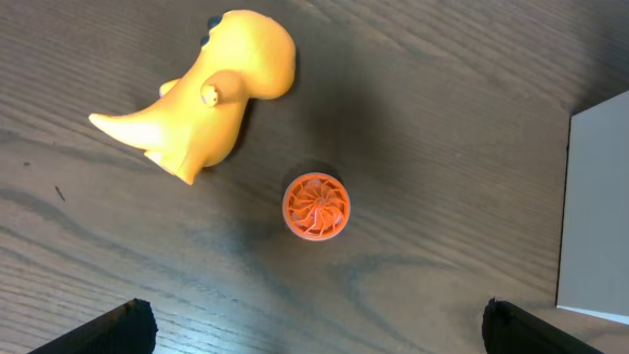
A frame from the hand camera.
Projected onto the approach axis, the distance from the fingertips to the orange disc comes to 15.9 cm.
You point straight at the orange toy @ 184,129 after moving 8.4 cm left and 1.1 cm up.
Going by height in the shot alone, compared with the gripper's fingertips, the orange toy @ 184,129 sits higher.
